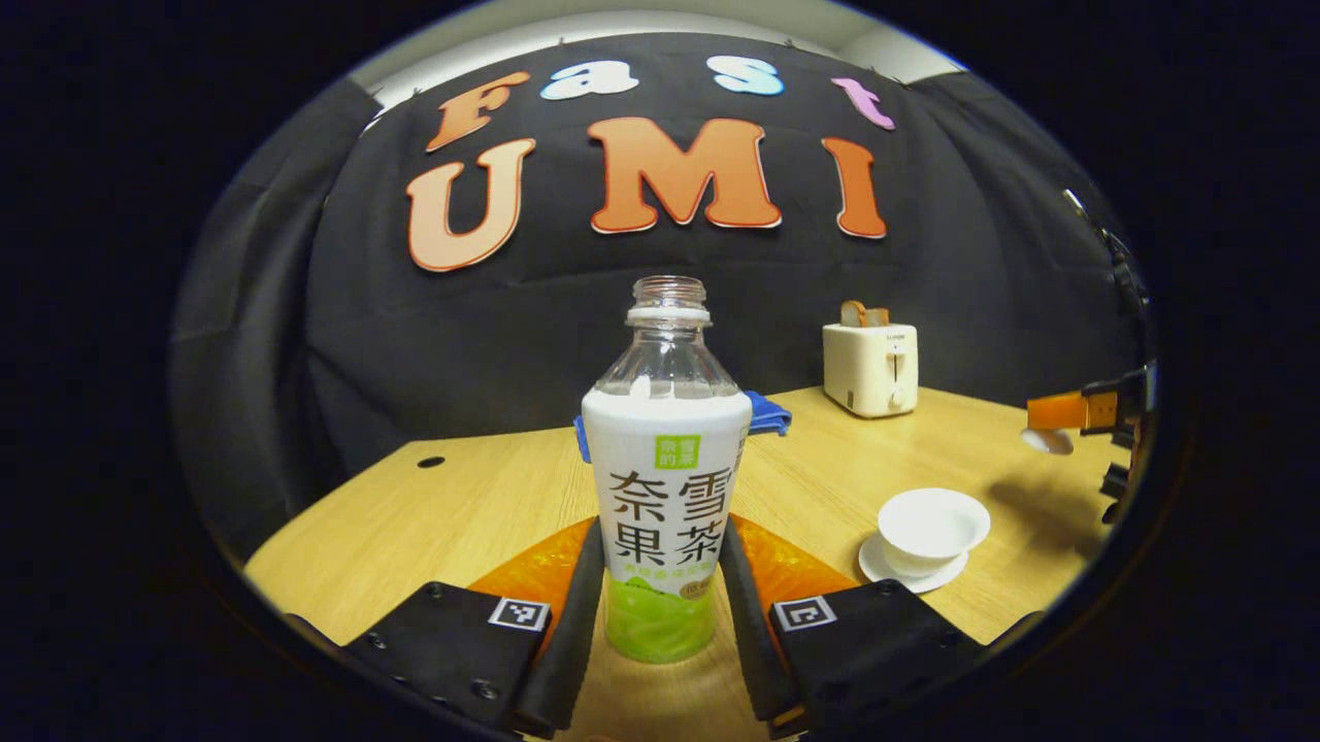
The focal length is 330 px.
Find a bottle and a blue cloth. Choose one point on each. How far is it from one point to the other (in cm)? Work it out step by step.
Bottle: pixel (666, 408), depth ≈ 9.0 cm
Blue cloth: pixel (771, 418), depth ≈ 49.9 cm
Gap across the image ≈ 18.8 cm
Depth gap = 49.9 − 9.0 = 40.9 cm
Straight-line distance = √(gap across the image² + depth gap²) = √(18.8² + 40.9²) = 45.0 cm
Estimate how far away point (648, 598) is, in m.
0.109
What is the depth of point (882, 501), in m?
0.258
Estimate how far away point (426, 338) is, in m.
0.540
